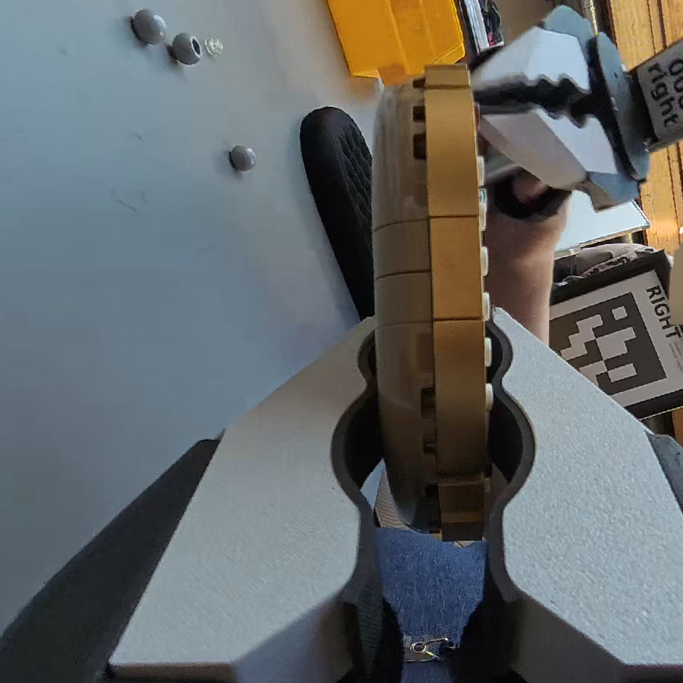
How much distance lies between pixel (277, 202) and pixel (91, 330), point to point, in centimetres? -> 15.9 cm.
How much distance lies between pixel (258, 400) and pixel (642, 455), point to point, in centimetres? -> 16.0 cm.
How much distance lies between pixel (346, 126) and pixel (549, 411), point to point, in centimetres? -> 34.4 cm.
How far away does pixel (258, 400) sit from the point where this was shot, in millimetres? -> 226 mm.
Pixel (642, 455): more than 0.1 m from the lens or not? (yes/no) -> No.
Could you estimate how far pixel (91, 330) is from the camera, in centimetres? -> 15.7 cm.
